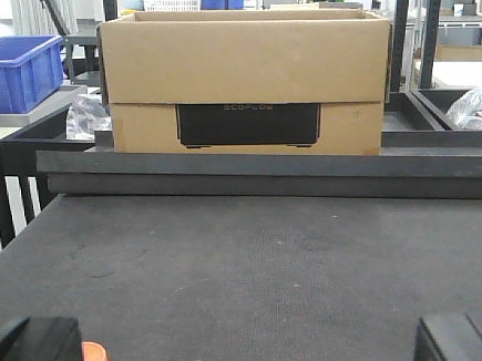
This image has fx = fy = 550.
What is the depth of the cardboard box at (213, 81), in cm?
86.8
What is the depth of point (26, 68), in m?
1.440
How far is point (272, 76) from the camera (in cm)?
86.6
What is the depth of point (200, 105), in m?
0.889
